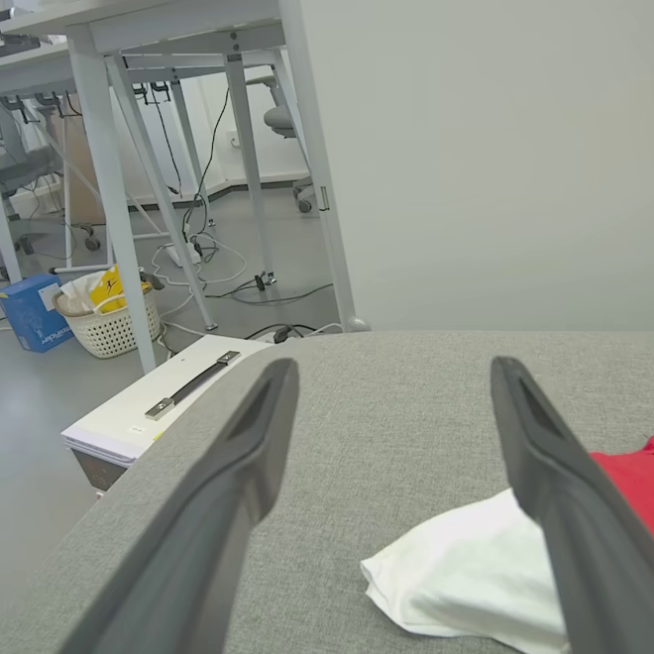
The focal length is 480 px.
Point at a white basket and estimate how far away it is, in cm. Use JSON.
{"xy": [100, 328], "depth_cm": 132.5}
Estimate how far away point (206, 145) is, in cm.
290.0
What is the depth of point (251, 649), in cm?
22.5
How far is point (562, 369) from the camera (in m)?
0.377
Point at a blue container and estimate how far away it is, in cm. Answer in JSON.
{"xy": [25, 300], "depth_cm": 142.3}
